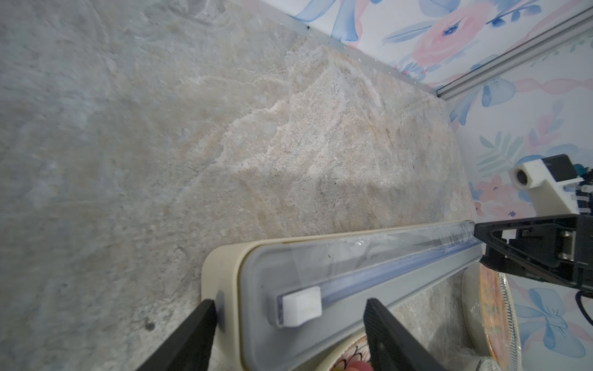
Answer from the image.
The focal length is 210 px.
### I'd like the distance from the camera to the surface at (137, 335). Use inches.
4.2in

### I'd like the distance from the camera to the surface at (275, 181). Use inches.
6.9in

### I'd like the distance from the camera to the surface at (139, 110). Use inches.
5.0in

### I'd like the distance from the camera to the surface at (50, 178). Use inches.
3.9in

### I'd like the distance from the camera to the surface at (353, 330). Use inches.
4.5in

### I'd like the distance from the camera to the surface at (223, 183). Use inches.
5.8in

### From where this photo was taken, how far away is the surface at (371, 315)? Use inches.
3.4in

